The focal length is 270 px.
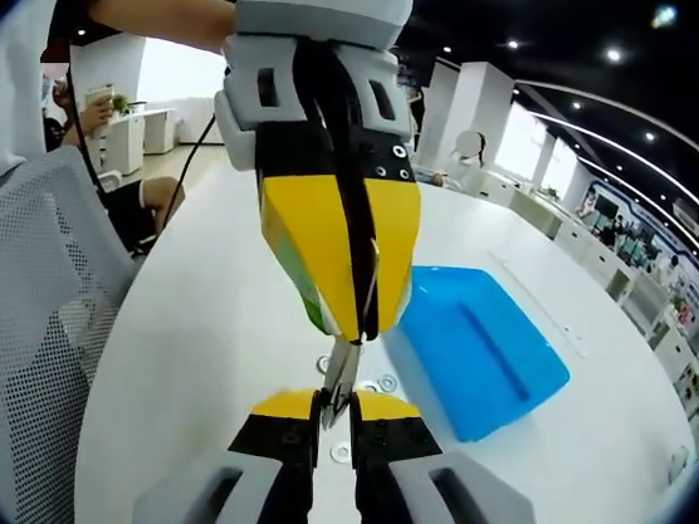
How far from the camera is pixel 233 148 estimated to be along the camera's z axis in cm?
7.2

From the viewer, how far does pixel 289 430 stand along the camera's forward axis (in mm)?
69

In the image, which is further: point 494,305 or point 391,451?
point 494,305

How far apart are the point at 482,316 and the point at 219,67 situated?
4.710m

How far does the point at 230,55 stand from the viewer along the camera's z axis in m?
0.074

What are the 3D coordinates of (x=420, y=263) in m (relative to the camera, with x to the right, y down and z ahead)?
(0.103, 0.001, 0.377)

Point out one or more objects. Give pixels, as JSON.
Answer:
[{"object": "thin metal tweezers", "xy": [341, 368]}]

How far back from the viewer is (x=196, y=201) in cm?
37.4

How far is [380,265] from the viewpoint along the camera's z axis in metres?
0.075

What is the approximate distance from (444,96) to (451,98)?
16.1 cm

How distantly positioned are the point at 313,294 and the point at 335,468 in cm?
13.2

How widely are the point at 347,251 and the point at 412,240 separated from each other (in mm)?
22

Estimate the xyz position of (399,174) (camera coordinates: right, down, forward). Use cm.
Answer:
(1.7, -2.9, 8.4)

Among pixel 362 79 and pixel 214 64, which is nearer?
pixel 362 79

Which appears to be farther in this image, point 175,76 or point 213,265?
point 175,76

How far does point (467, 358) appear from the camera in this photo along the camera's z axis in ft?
0.761

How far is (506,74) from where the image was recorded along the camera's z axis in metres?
2.978

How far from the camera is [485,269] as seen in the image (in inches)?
16.66
